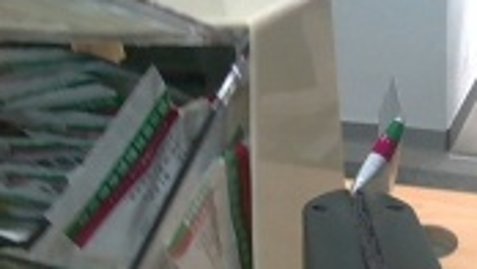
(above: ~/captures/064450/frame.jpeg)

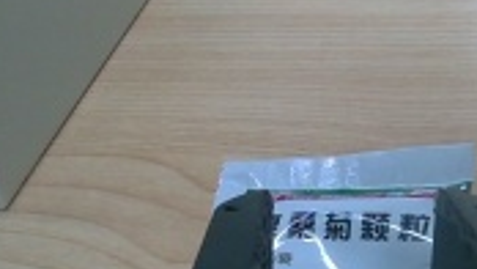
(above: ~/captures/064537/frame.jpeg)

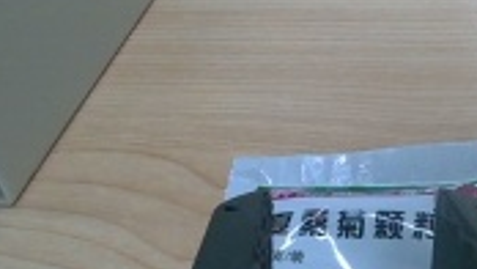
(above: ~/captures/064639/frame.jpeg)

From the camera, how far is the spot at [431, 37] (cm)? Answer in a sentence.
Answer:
The spot at [431, 37] has a depth from the camera of 20cm.
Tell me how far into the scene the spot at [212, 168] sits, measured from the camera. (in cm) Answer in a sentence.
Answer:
From the viewpoint of this photo, the spot at [212, 168] is 18cm away.
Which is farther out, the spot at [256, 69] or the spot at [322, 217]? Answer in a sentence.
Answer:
Of the spot at [256, 69] and the spot at [322, 217], the one with the larger depth is the spot at [256, 69].
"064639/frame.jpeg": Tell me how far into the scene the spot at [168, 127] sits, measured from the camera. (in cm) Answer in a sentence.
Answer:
Looking through the camera, the spot at [168, 127] is about 20cm away.
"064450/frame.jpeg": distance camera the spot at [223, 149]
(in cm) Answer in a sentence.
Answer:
The distance between the lens and the spot at [223, 149] is 20cm.
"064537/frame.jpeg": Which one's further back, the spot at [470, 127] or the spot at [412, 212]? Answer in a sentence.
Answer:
When the spot at [470, 127] and the spot at [412, 212] are compared by camera distance, the farther is the spot at [470, 127].
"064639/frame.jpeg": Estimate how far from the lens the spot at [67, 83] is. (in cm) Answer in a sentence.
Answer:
Along the camera's viewing axis, the spot at [67, 83] is 21cm out.
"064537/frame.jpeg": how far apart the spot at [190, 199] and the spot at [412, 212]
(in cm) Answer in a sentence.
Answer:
The spot at [190, 199] and the spot at [412, 212] are 7cm apart.
